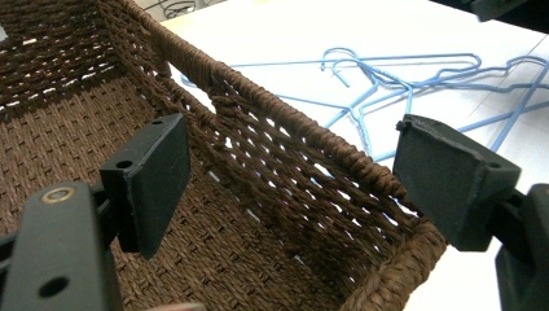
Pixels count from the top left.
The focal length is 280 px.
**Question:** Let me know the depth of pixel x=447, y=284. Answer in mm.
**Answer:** 197

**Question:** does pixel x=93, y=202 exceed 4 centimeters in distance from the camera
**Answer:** Yes.

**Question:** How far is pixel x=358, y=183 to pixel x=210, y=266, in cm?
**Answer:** 12.9

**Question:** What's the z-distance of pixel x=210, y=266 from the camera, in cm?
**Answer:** 19.8

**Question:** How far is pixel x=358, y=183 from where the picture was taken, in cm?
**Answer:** 12.4

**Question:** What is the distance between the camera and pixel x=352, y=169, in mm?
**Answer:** 118

